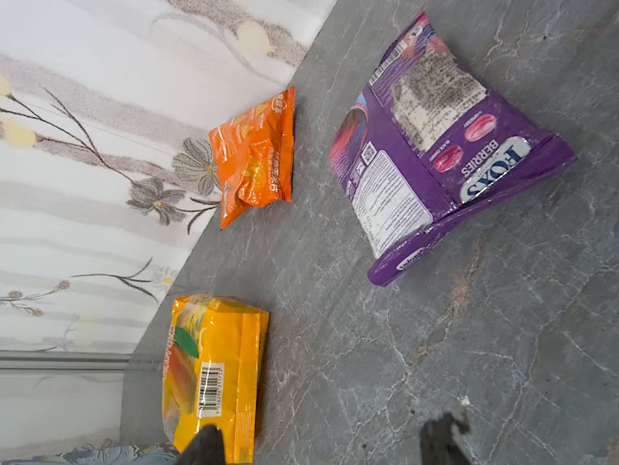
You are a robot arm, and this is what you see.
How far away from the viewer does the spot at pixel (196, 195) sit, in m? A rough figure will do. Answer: 0.64 m or so.
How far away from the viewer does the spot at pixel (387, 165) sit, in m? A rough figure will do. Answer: 0.26 m or so.
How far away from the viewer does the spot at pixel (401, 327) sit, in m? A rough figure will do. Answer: 0.26 m or so.
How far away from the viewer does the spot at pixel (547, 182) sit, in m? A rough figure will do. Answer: 0.20 m or so.
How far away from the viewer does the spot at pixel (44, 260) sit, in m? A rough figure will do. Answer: 0.67 m or so.
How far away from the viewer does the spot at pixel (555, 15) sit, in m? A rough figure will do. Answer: 0.22 m or so.
